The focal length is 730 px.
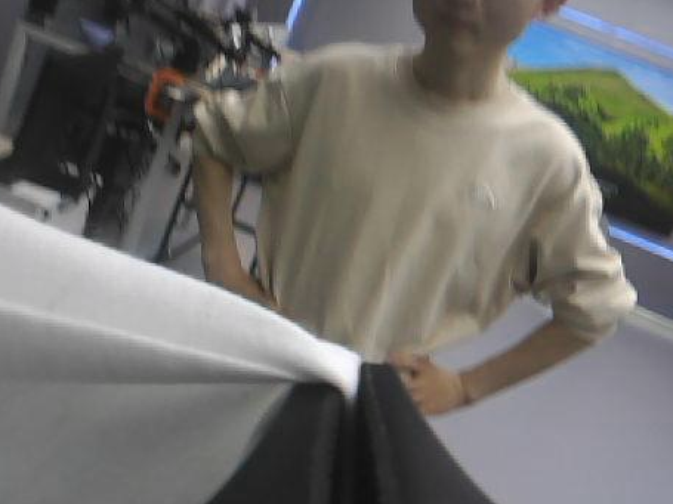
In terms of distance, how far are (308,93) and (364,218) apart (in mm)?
200

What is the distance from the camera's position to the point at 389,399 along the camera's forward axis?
104 millimetres

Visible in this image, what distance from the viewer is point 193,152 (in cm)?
112.3

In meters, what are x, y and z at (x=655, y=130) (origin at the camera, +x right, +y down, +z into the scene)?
(2.052, -0.781, 4.689)

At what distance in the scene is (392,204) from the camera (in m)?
0.96

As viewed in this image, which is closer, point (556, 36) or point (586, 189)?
point (586, 189)

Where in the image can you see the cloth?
(33, 404)

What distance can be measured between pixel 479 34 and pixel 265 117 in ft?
1.13

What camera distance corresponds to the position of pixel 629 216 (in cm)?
482.1

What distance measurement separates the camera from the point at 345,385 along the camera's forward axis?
4.28 inches

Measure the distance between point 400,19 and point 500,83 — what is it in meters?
4.07

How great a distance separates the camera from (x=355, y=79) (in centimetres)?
98.4

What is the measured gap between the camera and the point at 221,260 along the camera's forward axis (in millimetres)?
1082

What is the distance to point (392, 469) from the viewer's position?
87mm

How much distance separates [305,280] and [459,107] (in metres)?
0.32

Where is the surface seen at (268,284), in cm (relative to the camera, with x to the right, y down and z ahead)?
(-10.0, 4.8, 107.7)

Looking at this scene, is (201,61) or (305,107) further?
(201,61)

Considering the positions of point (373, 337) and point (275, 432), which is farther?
point (373, 337)
